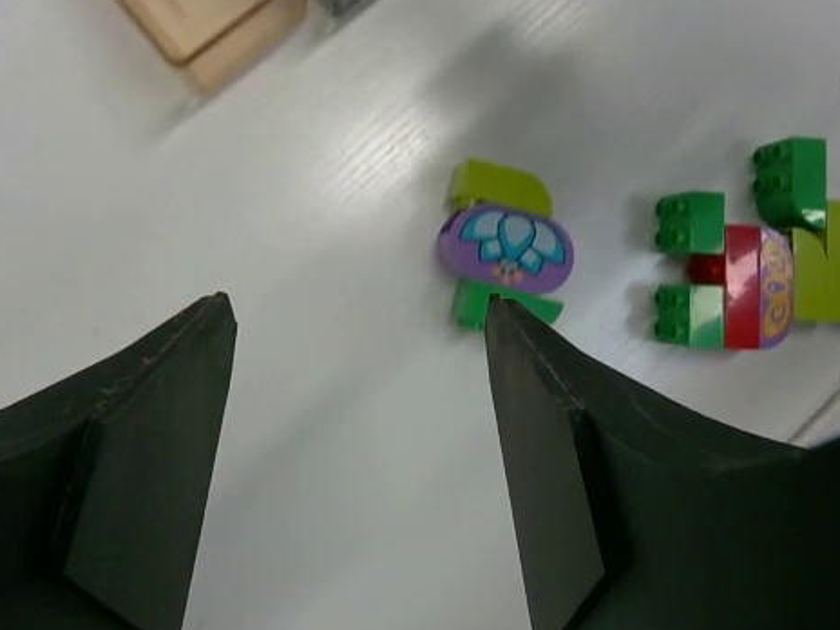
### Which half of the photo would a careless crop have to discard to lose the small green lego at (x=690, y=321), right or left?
right

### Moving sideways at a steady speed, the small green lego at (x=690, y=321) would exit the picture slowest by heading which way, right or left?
left

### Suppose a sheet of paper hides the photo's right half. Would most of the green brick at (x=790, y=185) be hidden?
yes

